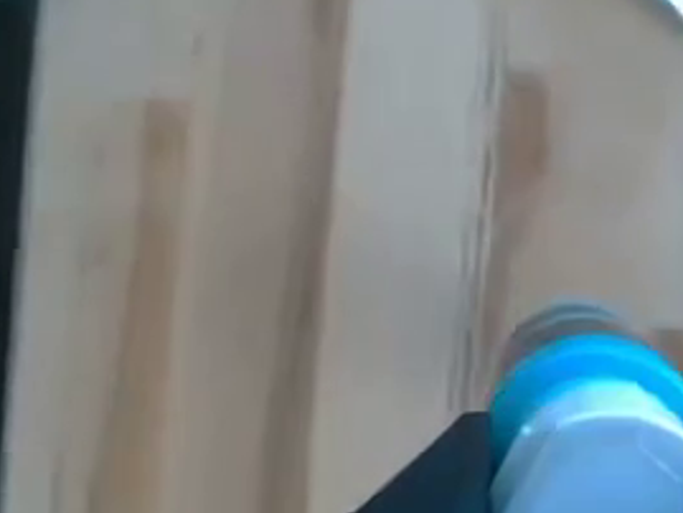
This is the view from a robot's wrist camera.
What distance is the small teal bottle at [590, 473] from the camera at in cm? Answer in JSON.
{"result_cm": 8.0}
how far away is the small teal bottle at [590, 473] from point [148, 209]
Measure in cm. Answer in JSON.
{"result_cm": 19.0}
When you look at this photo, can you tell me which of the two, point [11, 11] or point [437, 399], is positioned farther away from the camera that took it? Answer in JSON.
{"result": "point [11, 11]"}
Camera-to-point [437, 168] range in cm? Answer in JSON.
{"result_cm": 21.9}
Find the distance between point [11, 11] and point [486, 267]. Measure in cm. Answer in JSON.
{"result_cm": 16.0}
